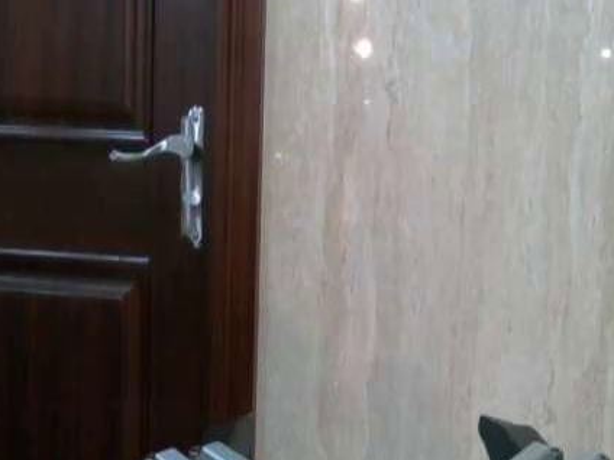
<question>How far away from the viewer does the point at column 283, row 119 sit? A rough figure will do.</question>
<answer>~0.57 m</answer>
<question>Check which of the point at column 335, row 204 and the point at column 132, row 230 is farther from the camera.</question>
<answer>the point at column 132, row 230</answer>
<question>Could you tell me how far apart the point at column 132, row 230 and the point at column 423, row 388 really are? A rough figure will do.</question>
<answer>~0.44 m</answer>
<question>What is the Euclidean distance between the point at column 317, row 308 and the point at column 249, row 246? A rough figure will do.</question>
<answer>~0.10 m</answer>
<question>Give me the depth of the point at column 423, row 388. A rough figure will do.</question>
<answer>~0.55 m</answer>
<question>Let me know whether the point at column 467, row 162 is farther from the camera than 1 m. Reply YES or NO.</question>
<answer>NO</answer>
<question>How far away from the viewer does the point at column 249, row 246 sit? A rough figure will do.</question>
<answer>~0.56 m</answer>
